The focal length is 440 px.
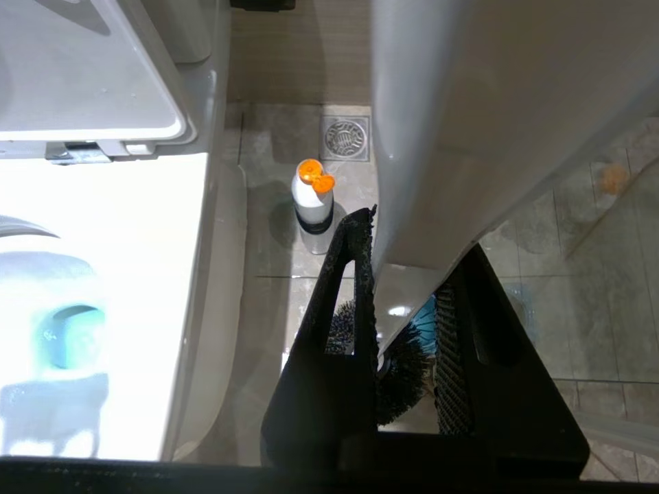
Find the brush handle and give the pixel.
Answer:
(452, 136)

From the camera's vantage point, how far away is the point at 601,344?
76.0 cm

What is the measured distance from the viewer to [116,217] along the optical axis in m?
0.441

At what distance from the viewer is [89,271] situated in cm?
53.3

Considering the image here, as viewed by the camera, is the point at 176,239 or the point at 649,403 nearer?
the point at 176,239

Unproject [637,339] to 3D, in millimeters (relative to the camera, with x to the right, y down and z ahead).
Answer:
(563, 171, 759)

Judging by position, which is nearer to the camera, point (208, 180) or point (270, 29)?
point (208, 180)

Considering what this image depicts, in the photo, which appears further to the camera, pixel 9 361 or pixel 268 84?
pixel 268 84

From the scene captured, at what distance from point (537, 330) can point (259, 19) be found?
73.3 cm

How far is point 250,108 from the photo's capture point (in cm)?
96.7

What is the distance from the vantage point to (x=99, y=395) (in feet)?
1.765

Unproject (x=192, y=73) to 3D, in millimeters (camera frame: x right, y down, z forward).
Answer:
(-141, -178, 453)

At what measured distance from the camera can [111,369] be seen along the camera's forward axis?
40.8cm

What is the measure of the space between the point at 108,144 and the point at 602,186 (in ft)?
2.896

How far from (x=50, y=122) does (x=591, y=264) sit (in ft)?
2.857

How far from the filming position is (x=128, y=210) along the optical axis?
0.442 meters

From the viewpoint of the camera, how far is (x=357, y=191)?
903mm

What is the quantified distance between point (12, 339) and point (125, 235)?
27.4 centimetres
